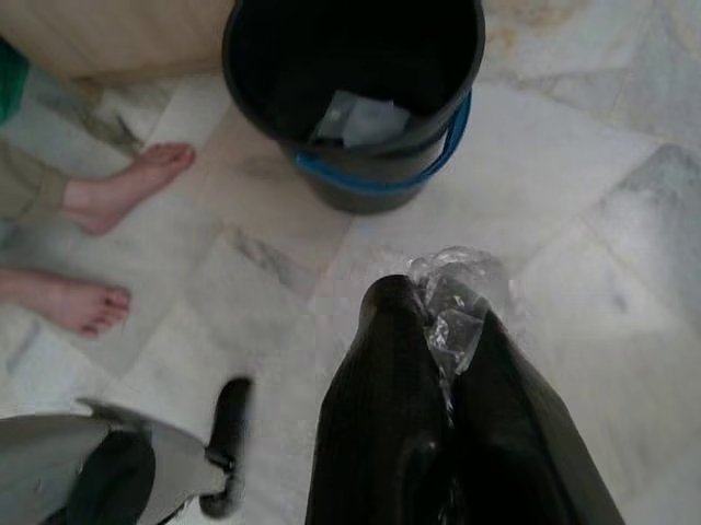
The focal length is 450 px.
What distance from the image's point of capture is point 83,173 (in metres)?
0.832

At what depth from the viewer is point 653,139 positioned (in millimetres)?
745

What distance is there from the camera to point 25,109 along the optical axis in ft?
2.885

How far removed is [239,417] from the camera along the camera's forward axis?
685 millimetres

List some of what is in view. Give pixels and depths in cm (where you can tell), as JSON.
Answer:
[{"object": "bin", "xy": [356, 98], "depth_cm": 73.9}, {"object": "crumpled clear plastic wrapper", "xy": [455, 289]}]

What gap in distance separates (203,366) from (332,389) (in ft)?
2.345

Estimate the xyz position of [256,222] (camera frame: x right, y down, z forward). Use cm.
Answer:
(-16.0, -5.8, 76.5)

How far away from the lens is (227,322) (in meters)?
0.732

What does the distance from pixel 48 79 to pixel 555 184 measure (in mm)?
986

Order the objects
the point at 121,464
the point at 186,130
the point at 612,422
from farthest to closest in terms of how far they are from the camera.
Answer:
the point at 186,130 > the point at 612,422 > the point at 121,464

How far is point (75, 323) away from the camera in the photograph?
734mm

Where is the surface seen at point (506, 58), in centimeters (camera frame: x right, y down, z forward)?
(28.2, -35.6, 79.5)

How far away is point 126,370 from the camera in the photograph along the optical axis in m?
0.730

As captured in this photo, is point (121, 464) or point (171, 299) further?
point (171, 299)

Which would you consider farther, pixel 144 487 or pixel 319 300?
pixel 319 300

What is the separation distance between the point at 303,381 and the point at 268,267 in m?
0.195

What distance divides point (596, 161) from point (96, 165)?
0.894 metres

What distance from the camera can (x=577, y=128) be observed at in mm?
757
